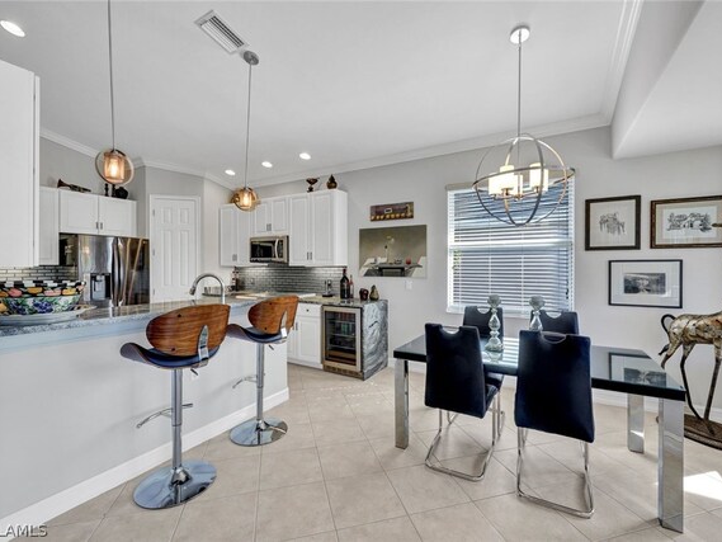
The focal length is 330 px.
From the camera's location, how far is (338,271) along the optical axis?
15.9ft

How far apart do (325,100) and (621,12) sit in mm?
2189

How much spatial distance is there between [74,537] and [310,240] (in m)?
3.56

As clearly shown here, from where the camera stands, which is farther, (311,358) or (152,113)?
(311,358)

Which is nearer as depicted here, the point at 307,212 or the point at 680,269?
the point at 680,269

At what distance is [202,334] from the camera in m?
1.89

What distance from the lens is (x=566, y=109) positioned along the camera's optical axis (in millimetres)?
3085

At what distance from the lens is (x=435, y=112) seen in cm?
321

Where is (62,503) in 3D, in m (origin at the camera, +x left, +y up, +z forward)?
(1.61, -1.25, 1.80)

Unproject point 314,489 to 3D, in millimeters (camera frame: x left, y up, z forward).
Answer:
(285, -1328, 2017)

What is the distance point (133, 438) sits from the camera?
212 centimetres

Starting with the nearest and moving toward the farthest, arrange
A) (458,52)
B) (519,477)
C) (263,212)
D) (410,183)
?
(519,477) → (458,52) → (410,183) → (263,212)

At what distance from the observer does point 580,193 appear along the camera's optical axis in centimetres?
327

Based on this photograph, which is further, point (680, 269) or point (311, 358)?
point (311, 358)

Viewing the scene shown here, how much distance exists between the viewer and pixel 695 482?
2.03 m

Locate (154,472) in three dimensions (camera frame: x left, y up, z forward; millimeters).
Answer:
(1337, -1305, 2150)

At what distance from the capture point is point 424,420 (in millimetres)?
2893

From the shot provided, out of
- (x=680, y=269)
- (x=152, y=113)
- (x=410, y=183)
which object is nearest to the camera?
(x=680, y=269)

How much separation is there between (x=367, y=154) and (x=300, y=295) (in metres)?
2.23

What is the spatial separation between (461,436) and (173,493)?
202 centimetres

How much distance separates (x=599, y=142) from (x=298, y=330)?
393 centimetres

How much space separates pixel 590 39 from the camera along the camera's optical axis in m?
2.20

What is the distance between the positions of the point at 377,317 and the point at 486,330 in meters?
1.53
